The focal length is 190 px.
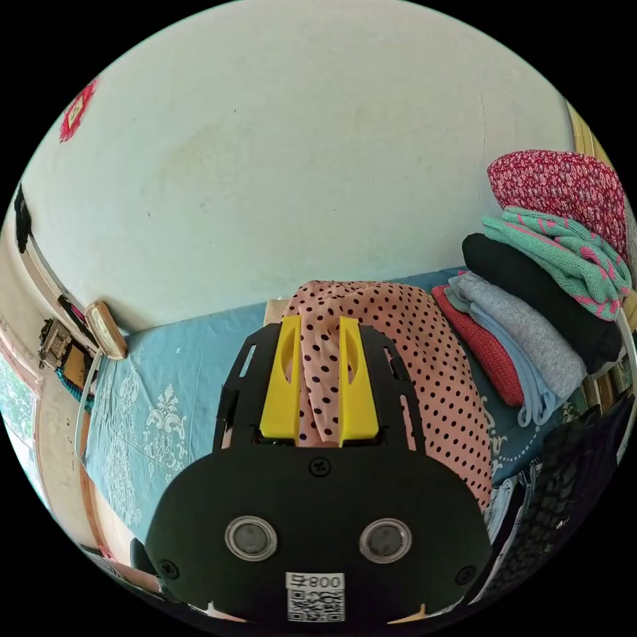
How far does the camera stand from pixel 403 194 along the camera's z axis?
1.388 ft

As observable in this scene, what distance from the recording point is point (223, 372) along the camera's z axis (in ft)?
1.70

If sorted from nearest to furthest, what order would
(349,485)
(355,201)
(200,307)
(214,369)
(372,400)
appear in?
(349,485)
(372,400)
(355,201)
(214,369)
(200,307)

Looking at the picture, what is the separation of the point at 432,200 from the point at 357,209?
247 mm

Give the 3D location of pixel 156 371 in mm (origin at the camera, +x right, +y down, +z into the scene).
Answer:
(-674, 189, 577)

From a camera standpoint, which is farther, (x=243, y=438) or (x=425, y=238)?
(x=425, y=238)

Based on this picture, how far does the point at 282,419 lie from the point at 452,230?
772 mm

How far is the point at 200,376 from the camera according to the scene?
52.6 centimetres

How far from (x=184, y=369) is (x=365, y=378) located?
0.71 metres

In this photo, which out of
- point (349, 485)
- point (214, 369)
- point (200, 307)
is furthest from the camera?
point (200, 307)

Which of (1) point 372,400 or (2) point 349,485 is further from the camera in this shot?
(1) point 372,400

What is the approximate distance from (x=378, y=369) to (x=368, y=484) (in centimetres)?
5.1

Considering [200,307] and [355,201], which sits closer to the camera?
[355,201]

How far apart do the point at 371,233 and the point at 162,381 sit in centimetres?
92.0

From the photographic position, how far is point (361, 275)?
0.65 m

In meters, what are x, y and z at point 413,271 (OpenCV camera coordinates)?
(0.367, -0.214, 0.668)

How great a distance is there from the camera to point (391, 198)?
0.43 m

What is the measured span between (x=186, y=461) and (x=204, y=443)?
9.8 centimetres

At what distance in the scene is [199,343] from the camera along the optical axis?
0.60 meters

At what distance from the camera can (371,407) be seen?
68 mm

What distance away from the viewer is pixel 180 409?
18.68 inches

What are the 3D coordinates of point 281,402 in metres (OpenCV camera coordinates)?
(-0.016, 0.030, 0.069)

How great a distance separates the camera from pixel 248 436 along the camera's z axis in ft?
0.19
